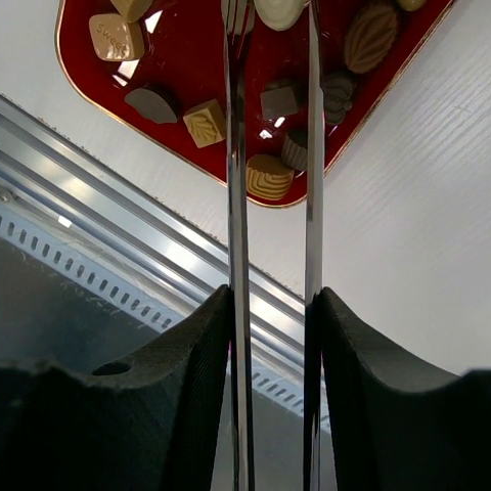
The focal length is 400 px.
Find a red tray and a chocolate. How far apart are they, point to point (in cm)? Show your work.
Red tray: at (182, 61), depth: about 22.8 cm
Chocolate: at (373, 30), depth: about 18.8 cm
Difference across the image: about 10.1 cm
Depth difference = 22.8 - 18.8 = 4.0 cm
Distance = sqrt(difference across the image^2 + depth difference^2) = sqrt(10.1^2 + 4.0^2) = 10.9 cm
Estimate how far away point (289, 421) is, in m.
0.421
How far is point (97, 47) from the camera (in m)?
0.222
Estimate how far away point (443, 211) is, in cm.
25.3
